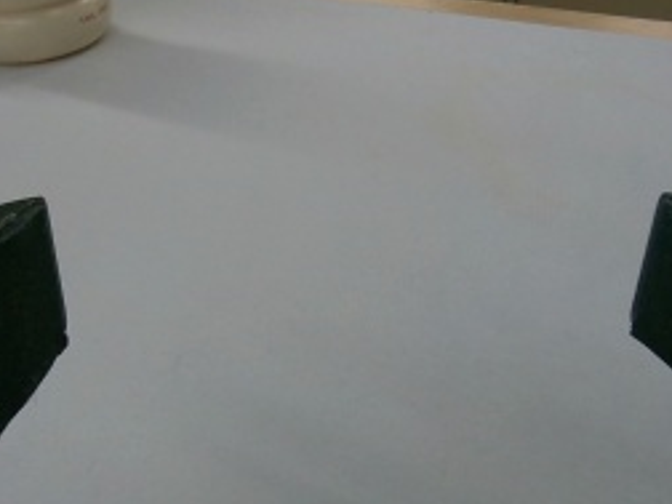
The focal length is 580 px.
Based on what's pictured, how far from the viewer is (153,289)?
0.20m

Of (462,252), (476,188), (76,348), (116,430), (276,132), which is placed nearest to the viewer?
(116,430)

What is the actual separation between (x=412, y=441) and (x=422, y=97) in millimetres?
204

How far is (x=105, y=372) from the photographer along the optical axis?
173mm

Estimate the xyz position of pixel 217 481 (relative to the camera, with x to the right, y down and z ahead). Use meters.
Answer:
(-0.030, 0.058, 0.147)

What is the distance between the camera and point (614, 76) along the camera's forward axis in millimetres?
326

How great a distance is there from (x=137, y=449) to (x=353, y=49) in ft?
0.93

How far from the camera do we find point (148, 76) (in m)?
0.33

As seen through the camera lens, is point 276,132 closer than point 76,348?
No

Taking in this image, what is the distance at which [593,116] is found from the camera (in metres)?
0.29

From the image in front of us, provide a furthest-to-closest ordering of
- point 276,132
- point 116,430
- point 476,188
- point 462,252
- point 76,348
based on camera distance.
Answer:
point 276,132
point 476,188
point 462,252
point 76,348
point 116,430

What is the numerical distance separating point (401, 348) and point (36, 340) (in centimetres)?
11.8

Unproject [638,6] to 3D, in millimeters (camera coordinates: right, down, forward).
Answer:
(703, -572, 1354)

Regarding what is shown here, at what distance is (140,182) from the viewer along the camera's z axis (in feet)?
0.82

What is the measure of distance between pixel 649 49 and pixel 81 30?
0.35m

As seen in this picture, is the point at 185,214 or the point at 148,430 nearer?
the point at 148,430

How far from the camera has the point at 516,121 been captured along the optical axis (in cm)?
28.7

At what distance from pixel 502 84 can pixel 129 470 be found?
269mm

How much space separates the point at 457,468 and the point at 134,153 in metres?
0.20

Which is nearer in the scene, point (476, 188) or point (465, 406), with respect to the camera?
point (465, 406)

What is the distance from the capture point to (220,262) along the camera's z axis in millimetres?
210

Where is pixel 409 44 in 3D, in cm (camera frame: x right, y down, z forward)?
(4.6, -13.2, 36.5)

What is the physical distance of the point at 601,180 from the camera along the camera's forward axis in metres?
0.25
